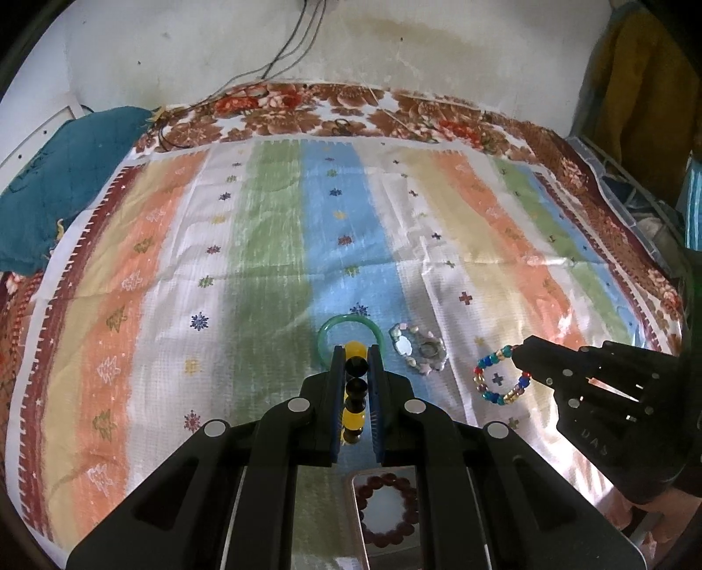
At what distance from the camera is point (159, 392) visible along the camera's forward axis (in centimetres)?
21.0

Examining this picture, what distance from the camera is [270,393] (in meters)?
0.24

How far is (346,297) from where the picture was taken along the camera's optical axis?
31.9cm

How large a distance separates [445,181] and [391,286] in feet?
1.06

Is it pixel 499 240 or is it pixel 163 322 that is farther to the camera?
pixel 499 240

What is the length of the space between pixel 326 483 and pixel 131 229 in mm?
472

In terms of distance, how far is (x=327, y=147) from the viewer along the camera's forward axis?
0.54m

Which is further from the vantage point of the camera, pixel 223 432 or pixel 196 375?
pixel 196 375

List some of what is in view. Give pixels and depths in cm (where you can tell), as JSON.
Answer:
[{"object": "yellow-and-black bead bracelet", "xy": [354, 393]}, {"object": "striped cloth", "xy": [263, 246], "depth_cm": 35.0}, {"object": "dark red bead bracelet", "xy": [386, 504]}]

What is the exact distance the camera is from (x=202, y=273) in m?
0.31

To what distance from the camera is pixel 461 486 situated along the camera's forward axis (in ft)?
0.15

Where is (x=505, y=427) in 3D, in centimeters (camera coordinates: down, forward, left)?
(4.1, 6.3, -4.4)

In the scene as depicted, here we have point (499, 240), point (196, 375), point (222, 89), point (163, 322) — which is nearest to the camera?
point (196, 375)

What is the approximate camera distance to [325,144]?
546mm

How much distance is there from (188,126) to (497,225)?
32.15 inches

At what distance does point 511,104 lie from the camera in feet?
2.46

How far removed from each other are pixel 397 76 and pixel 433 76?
0.419 ft

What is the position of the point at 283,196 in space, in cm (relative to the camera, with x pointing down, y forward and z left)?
(-15.3, 41.4, 11.9)
